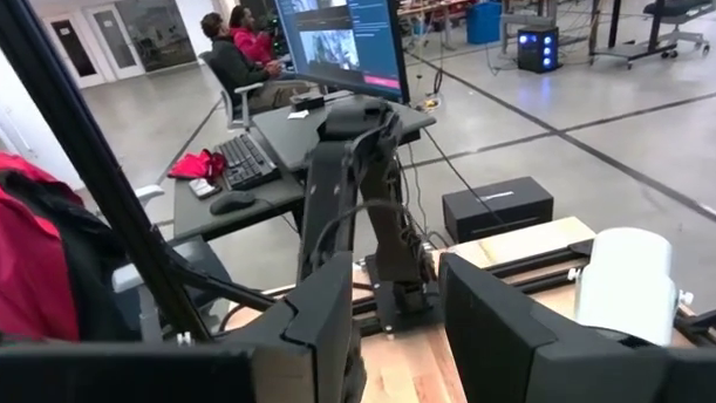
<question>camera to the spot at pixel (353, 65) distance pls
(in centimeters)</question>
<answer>100.5 cm</answer>
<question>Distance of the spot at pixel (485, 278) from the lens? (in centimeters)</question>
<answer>8.5 cm</answer>
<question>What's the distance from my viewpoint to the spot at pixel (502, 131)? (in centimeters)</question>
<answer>329.6 cm</answer>
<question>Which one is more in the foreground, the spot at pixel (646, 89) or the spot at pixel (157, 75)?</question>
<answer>the spot at pixel (646, 89)</answer>
